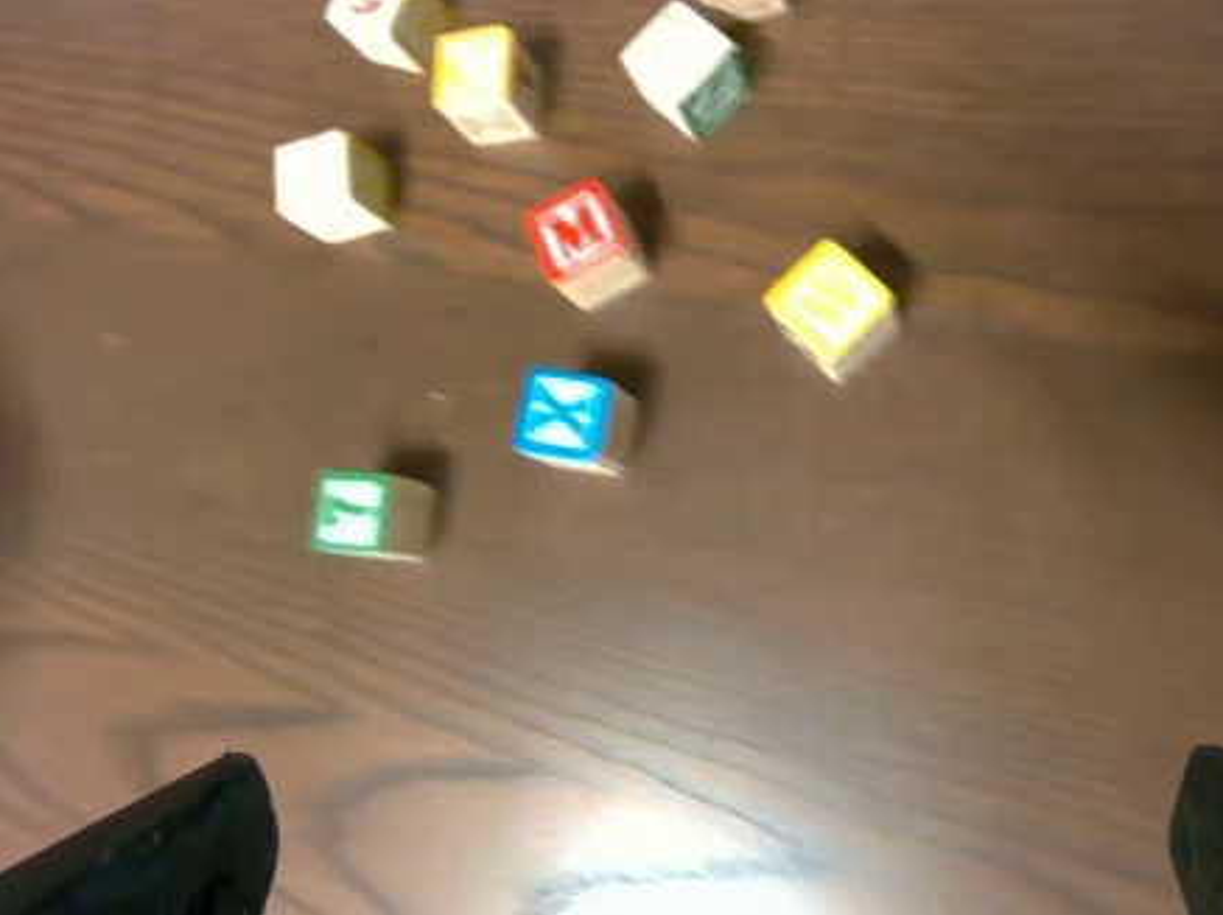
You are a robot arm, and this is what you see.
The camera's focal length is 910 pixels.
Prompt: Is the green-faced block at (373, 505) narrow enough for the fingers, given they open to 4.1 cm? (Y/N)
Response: Y

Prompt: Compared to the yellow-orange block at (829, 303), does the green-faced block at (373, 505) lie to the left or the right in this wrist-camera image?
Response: left

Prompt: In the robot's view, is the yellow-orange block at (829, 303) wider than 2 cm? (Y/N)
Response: Y

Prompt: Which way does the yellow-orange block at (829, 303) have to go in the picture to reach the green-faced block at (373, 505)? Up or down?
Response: down

